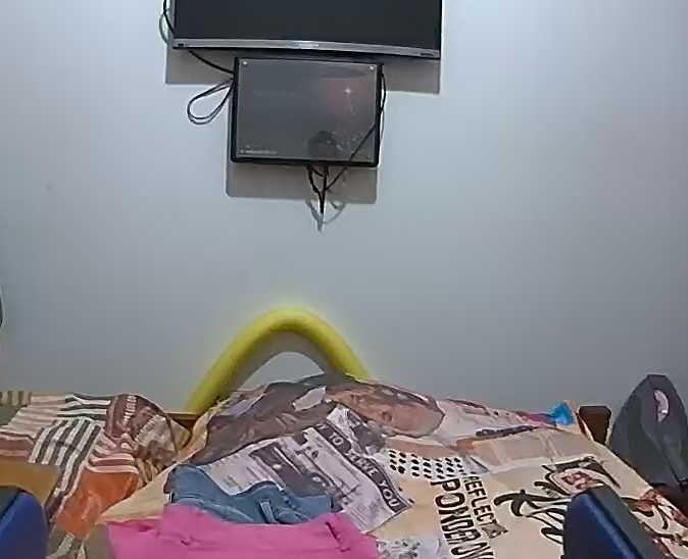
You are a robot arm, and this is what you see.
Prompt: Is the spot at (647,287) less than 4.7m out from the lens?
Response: Yes

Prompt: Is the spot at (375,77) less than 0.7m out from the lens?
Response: No

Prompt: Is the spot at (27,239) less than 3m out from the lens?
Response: Yes

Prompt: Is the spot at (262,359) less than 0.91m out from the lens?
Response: No

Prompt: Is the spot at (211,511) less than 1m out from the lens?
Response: Yes

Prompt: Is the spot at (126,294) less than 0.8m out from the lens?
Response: No

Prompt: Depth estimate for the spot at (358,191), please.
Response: About 1.78m

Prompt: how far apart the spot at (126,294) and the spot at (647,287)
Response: About 1.66m

